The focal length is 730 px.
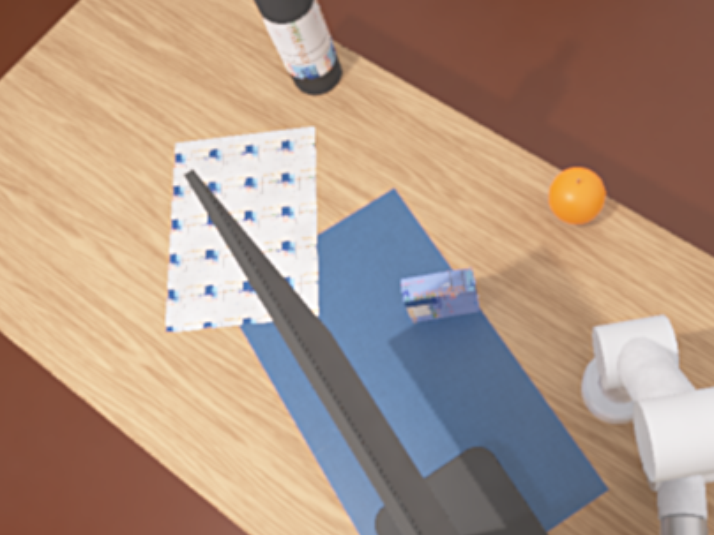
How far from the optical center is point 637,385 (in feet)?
2.023

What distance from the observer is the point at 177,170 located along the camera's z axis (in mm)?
1137

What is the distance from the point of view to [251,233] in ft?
3.501

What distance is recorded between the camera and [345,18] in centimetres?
230.2

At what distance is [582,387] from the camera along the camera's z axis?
0.857 metres

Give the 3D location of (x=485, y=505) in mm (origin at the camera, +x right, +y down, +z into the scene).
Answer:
(152, 285, 837)

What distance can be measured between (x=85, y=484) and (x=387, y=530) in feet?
4.190

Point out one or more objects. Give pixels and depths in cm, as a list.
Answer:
- monitor [488, 534]: 82.3 cm
- box [440, 295]: 88.5 cm
- bottle [287, 4]: 97.4 cm

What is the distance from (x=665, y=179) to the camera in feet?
6.121

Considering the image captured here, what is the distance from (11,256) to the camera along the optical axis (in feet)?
3.738

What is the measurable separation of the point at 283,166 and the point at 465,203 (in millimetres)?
274

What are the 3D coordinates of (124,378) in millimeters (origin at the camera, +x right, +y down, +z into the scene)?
(-305, 152, 1022)

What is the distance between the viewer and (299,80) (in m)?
1.113
